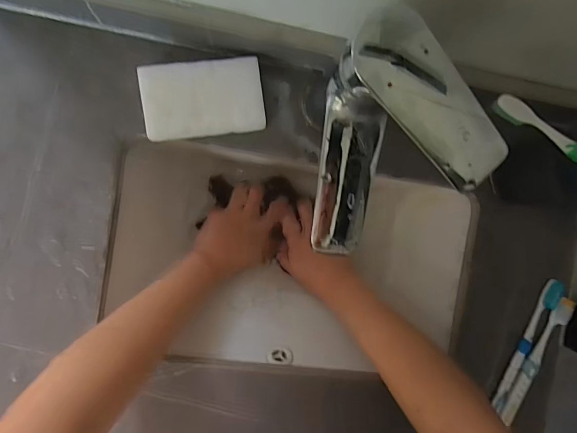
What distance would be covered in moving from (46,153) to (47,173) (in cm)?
1.7

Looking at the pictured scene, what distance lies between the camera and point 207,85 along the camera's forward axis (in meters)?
0.34

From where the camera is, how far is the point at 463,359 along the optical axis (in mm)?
398

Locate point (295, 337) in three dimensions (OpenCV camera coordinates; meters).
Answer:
(0.009, 0.140, 0.445)

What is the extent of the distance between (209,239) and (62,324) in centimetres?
15.4

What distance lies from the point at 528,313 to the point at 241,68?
0.38 meters

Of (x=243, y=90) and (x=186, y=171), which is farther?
(x=186, y=171)

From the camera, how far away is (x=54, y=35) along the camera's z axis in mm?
338

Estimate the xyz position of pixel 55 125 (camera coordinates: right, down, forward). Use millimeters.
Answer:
(-202, -79, 347)

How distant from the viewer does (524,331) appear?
1.306 ft

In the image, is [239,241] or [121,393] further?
[239,241]

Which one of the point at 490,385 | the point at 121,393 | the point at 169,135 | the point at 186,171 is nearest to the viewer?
the point at 121,393

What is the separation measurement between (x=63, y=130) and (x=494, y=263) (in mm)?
436

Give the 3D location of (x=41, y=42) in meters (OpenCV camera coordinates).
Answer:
(-0.208, -0.147, 0.338)

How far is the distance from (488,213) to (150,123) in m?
0.34

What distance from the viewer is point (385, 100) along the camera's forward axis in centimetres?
19.1

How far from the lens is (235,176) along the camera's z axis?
1.513 ft

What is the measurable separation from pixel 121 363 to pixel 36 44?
274mm

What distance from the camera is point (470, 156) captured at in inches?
7.79

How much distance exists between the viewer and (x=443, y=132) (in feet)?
0.64

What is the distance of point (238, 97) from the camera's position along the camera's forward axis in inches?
13.51

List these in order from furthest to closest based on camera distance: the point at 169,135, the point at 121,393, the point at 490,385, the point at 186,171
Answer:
the point at 186,171 → the point at 490,385 → the point at 169,135 → the point at 121,393

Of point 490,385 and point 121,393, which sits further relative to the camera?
point 490,385
